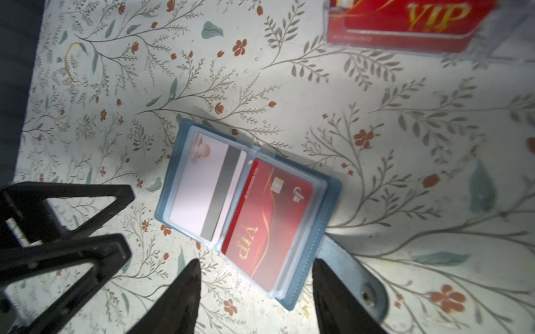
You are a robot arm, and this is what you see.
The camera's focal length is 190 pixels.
Estimate the camera-relative 3D coordinates of the red credit card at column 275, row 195. Units: inches. Axes: x right, y down, z forward.
=> [0.6, 1.0, 6.0]
